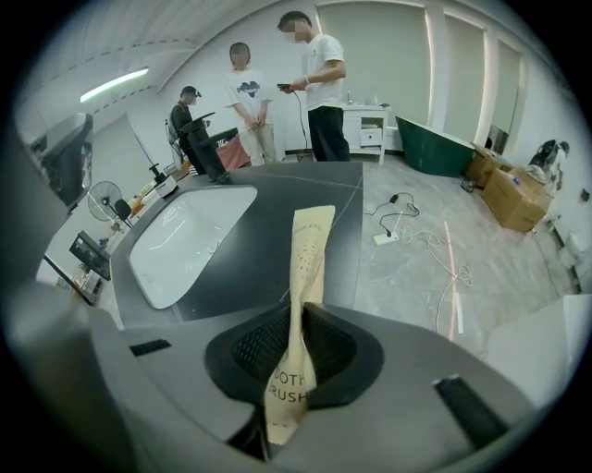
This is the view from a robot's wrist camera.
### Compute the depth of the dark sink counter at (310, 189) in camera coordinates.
9.8 in.

